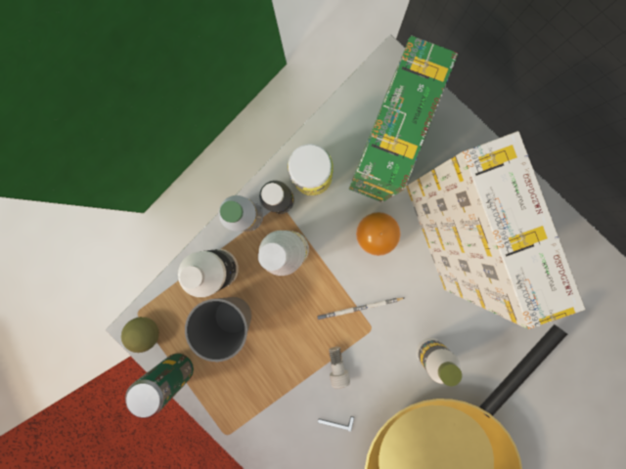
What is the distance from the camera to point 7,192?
2.622 ft

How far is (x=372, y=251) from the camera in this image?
62.9cm

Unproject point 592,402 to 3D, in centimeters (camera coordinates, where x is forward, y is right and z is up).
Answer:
(66.6, 45.2, -27.1)

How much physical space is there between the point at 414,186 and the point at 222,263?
0.307 m

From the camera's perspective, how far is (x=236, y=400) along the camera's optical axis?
0.686 meters

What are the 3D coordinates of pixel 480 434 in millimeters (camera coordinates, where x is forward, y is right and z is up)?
(668, 272, -325)

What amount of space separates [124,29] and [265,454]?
765 millimetres

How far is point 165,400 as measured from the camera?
566mm

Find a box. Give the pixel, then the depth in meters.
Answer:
(496, 234), 0.391 meters

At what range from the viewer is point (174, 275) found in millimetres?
689

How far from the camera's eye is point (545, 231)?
38.9 cm

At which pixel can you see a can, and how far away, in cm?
(158, 386), 55.9 cm

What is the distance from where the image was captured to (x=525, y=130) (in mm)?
693

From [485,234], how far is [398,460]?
455 millimetres

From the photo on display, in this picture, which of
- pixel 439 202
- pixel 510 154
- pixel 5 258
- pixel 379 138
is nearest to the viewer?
pixel 510 154

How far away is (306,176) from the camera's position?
0.575 m

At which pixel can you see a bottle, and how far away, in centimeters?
(277, 196), 58.2 centimeters

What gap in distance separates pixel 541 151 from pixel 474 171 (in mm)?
405

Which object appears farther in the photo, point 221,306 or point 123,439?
point 123,439

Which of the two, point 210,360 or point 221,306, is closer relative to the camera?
point 210,360
